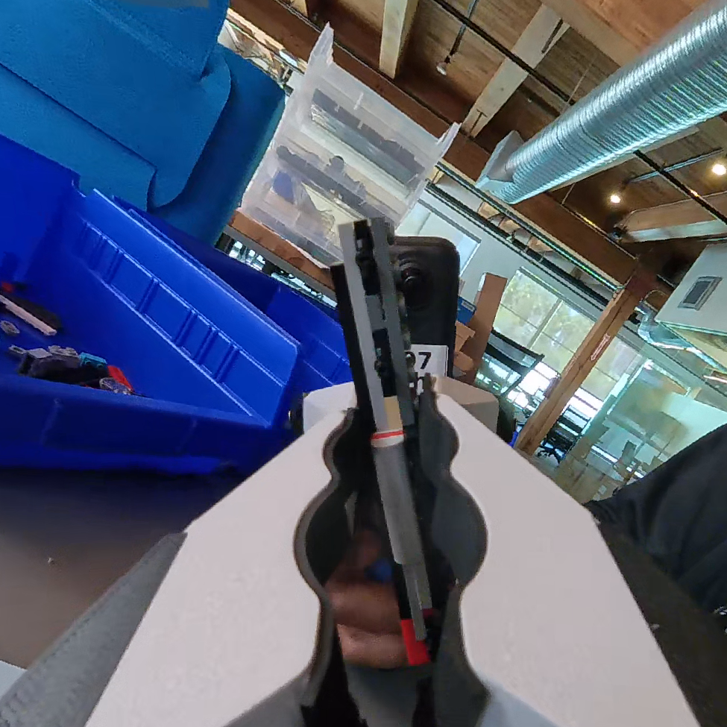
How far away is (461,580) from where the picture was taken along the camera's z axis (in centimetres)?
10.0

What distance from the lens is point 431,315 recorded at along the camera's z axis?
30.9 centimetres

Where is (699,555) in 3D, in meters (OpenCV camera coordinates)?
(0.219, 0.126, 0.364)

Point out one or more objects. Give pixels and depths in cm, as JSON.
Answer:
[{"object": "thin lego assembly", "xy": [379, 332], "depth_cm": 14.1}]

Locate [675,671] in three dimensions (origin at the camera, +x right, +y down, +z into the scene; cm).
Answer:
(3.7, 3.7, 6.5)

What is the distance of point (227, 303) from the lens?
41.4 cm

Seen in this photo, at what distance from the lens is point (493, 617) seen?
0.074 m

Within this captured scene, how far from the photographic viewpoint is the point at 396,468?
0.138 m

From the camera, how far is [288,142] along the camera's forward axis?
5.721 ft

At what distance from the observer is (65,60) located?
57.0cm

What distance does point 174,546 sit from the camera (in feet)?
0.291

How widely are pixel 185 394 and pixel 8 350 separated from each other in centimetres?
10.5
